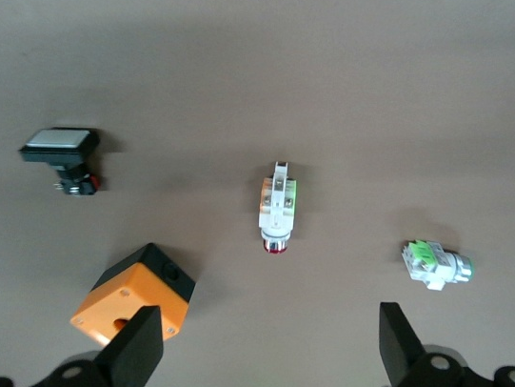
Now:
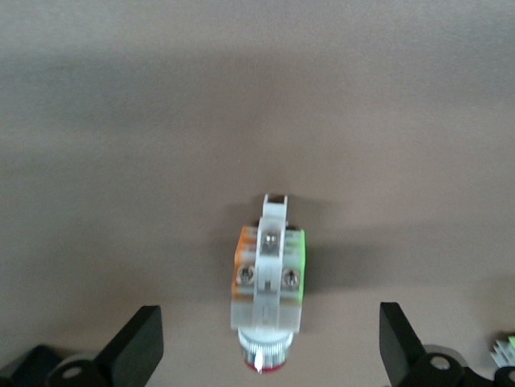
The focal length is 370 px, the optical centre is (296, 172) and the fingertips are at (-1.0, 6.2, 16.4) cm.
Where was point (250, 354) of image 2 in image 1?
[267, 243]
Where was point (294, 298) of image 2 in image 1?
[290, 212]
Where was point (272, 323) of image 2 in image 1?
[279, 225]
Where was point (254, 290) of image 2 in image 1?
[271, 207]
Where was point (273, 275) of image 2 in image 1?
[280, 200]
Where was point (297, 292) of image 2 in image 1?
[291, 209]
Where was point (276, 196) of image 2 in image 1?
[282, 162]
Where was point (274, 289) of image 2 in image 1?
[280, 207]
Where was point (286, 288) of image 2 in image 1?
[286, 206]
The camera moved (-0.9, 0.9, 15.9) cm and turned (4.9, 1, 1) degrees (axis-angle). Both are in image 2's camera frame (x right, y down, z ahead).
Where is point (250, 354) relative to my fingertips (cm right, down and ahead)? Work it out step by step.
In image 1: (267, 243)
Lens distortion: small
Corrected for the turn = (267, 243) rotated by (-4.9, -1, -1) degrees = (261, 277)
Disparity in y = 277 − 354 = -77 px
Pixels from centre = 277 − 172 = 105 px
Depth = (focal length × move down − pixels from centre × move ahead) / disparity = (370 × 0.9 − 105 × 15.9) / (-77) = (333 − 1669.5) / (-77) = -1336.5 / (-77) = 17.4 cm
Right of the camera = (x − centre x) × depth / focal length = (250 − 296) × 17.4 / 370 = -2.2 cm
Down from the camera = (y − centre y) × depth / focal length = (354 − 172) × 17.4 / 370 = 8.6 cm
Offset = (right, down, depth) − fingertips = (-2.2, 8.6, 17.4) − (-1.0, 6.2, 16.4) = (-1.2, 2.4, 1.0) cm
Would closing now pinch that exact spot? no
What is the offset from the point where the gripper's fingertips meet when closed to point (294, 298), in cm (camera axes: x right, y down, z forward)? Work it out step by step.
In image 1: (290, 212)
Lens distortion: small
Corrected for the turn = (290, 212) rotated by (-4.9, -1, -1) degrees = (284, 245)
Disparity in y = 245 − 298 = -53 px
Pixels from centre = 245 − 172 = 73 px
Depth = (focal length × move down − pixels from centre × move ahead) / disparity = (370 × 0.9 − 73 × 15.9) / (-53) = (333 − 1160.7) / (-53) = -827.7 / (-53) = 15.6 cm
Right of the camera = (x − centre x) × depth / focal length = (294 − 296) × 15.6 / 370 = -0.1 cm
Down from the camera = (y − centre y) × depth / focal length = (298 − 172) × 15.6 / 370 = 5.3 cm
Offset = (right, down, depth) − fingertips = (-0.1, 5.3, 15.6) − (-1.0, 6.2, 16.4) = (0.9, -0.9, -0.8) cm
Would closing now pinch that exact spot? yes
